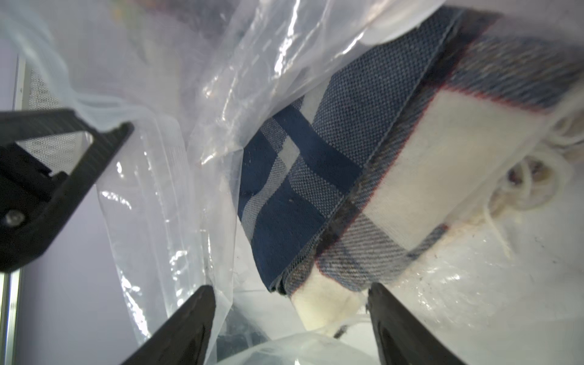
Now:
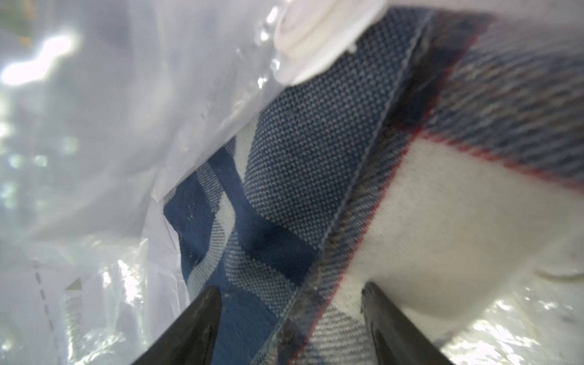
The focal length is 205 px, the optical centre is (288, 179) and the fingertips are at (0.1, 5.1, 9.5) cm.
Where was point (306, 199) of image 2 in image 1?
[359, 133]
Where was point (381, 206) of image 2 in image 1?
[411, 138]
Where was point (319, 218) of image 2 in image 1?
[366, 145]
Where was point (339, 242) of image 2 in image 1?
[377, 166]
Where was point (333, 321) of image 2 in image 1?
[360, 224]
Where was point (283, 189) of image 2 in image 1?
[344, 124]
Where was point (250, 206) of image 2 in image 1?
[318, 136]
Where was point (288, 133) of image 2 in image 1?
[353, 86]
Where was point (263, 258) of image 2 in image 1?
[322, 173]
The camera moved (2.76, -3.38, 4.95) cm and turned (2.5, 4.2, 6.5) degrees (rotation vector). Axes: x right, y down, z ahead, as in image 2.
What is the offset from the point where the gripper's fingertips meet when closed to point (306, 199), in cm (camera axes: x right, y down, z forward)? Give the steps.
In image 1: (359, 133)
Lens distortion: small, but non-square pixels can throw off triangulation
Estimated depth ~ 9.1 cm
Right of the camera = (x - centre x) * depth / focal length = (306 - 288) * 9.1 / 205 = 0.8 cm
Down from the camera = (y - centre y) * depth / focal length = (199 - 179) * 9.1 / 205 = 0.9 cm
From the fingertips = (right, down, depth) - fingertips = (0.8, 0.9, 9.1) - (0.1, 5.1, 9.5) = (0.7, -4.2, -0.4) cm
Between the fingers? no
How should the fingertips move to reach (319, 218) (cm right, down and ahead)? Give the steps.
In image 1: (366, 145)
Lens distortion: small, but non-square pixels can throw off triangulation
Estimated depth ~ 9.0 cm
Right of the camera = (x - centre x) * depth / focal length = (319 - 288) * 9.0 / 205 = 1.4 cm
Down from the camera = (y - centre y) * depth / focal length = (218 - 179) * 9.0 / 205 = 1.7 cm
From the fingertips = (right, down, depth) - fingertips = (1.4, 1.7, 9.0) - (0.1, 5.1, 9.5) = (1.3, -3.4, -0.5) cm
Between the fingers? no
